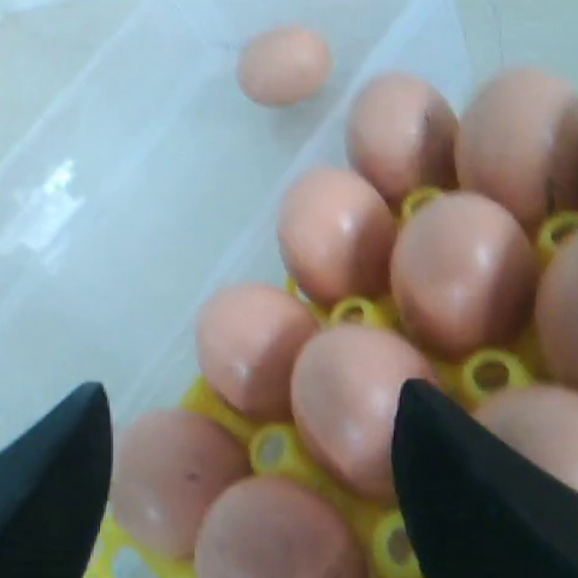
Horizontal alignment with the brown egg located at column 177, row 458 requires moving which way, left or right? Left.
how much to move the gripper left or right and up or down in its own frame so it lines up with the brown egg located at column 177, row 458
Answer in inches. 0.9 in left, 1.7 in down.
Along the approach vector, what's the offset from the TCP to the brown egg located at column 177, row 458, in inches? Roughly 2.1 in.
